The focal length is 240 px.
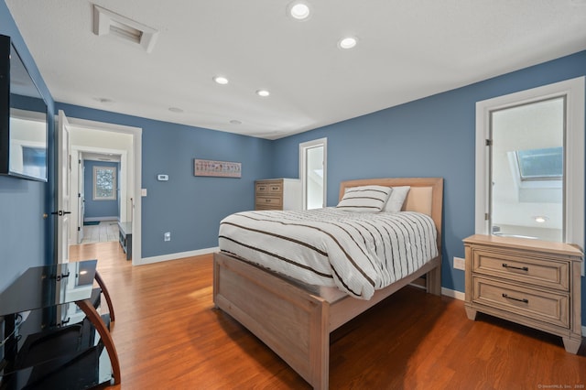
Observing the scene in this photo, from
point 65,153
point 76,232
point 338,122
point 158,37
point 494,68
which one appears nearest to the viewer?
point 158,37

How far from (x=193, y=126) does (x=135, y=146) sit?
0.97 meters

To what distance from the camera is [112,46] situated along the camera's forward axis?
6.32 ft

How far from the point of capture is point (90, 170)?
8539mm

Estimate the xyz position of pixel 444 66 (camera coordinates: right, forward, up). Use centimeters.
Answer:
(139, 221, 118)

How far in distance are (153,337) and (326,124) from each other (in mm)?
3586

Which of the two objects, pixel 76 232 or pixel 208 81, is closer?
pixel 208 81

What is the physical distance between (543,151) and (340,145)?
233 centimetres

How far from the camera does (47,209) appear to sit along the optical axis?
2602mm

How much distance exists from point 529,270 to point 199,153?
4466 millimetres

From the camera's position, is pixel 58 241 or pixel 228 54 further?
pixel 58 241

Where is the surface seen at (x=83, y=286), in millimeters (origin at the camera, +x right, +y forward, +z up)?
(-1295, 1489, -564)

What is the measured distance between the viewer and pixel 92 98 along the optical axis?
117 inches

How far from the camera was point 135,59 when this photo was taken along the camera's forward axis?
2.10m

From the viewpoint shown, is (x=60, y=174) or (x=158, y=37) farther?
(x=60, y=174)

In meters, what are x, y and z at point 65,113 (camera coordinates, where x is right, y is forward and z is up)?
(-2.99, 3.17, 1.08)

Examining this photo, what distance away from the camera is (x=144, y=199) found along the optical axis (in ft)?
12.3

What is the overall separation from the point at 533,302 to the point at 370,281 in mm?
1512

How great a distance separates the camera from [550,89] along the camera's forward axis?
2076mm

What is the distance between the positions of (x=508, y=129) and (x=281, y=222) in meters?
2.51

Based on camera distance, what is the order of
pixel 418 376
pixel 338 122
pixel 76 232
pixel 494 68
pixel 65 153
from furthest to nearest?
pixel 76 232, pixel 338 122, pixel 65 153, pixel 494 68, pixel 418 376

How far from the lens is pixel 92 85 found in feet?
8.59

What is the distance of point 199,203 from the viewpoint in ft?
14.3
